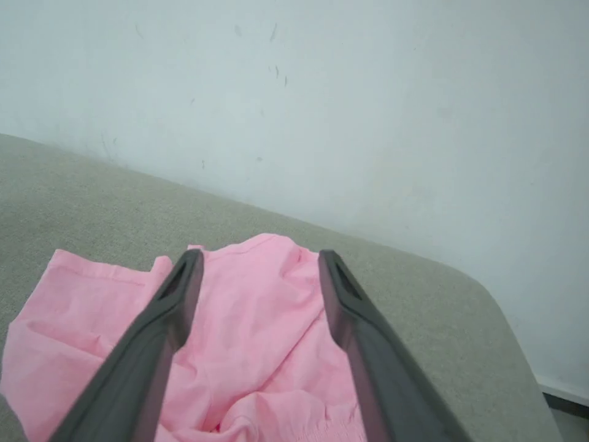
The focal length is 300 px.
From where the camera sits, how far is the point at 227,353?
243mm

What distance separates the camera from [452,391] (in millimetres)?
293

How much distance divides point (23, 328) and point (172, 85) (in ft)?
1.617

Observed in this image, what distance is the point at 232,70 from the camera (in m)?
0.518

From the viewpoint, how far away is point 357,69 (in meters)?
0.479

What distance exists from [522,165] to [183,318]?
58.4 cm

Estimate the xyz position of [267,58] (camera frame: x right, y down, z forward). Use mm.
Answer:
(-47, -273, 498)

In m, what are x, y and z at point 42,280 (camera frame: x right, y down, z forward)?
(-0.243, 0.057, 0.261)

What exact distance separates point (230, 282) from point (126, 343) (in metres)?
0.248

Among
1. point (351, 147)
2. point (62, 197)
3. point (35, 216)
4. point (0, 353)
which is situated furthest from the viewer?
point (351, 147)

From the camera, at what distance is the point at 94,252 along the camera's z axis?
1.039 feet

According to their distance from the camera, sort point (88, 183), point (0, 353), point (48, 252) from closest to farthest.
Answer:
point (0, 353) → point (48, 252) → point (88, 183)

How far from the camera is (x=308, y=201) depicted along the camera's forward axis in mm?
623

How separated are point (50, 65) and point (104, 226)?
509 millimetres

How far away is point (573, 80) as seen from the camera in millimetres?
429

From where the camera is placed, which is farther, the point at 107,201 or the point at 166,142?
the point at 166,142

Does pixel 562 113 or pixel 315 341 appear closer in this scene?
pixel 315 341

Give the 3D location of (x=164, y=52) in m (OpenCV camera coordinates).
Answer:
(-0.241, -0.312, 0.525)

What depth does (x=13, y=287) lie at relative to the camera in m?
0.259

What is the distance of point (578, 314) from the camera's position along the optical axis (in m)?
0.609

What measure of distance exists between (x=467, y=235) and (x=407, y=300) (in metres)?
0.272

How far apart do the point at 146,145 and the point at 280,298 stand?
53.2 cm

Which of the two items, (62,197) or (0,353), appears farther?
(62,197)
